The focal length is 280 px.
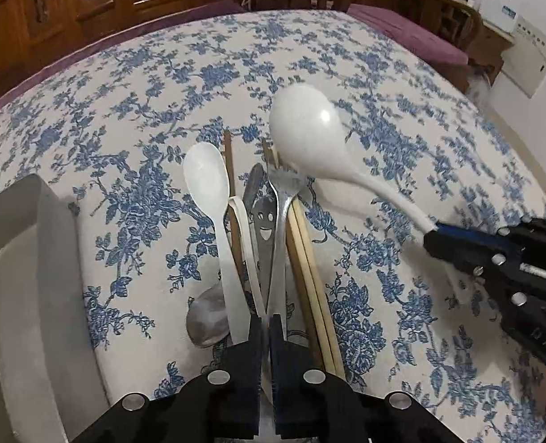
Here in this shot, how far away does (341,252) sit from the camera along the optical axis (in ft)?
0.596

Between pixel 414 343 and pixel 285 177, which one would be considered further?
pixel 285 177

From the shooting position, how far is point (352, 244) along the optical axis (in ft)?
0.608

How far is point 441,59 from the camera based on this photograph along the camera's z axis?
2.365 ft

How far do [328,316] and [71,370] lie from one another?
0.507 feet

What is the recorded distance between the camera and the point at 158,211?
19.3 centimetres

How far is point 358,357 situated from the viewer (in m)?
0.145

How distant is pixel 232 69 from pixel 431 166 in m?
0.253

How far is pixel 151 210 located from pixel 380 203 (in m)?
0.176

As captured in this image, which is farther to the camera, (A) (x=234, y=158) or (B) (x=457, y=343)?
(A) (x=234, y=158)

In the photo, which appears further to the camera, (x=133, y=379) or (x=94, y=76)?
(x=94, y=76)

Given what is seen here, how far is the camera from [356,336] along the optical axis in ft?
0.499

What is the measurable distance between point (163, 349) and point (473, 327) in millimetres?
218

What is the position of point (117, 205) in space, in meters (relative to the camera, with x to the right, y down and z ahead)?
(-0.124, -0.016, 0.196)

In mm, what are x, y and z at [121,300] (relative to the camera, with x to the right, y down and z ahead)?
(-101, 50, 157)

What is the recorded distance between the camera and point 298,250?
0.178 metres

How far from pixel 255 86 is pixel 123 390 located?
307 millimetres

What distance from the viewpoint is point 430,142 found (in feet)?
0.829

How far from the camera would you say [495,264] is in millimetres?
101

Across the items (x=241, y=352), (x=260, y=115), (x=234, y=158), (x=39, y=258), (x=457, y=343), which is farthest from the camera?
(x=260, y=115)

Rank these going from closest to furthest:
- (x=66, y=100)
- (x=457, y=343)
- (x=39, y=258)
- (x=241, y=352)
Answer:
(x=241, y=352), (x=39, y=258), (x=457, y=343), (x=66, y=100)

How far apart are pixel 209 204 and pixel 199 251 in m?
0.036

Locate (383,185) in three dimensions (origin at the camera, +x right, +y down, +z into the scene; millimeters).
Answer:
(64, -22, 150)
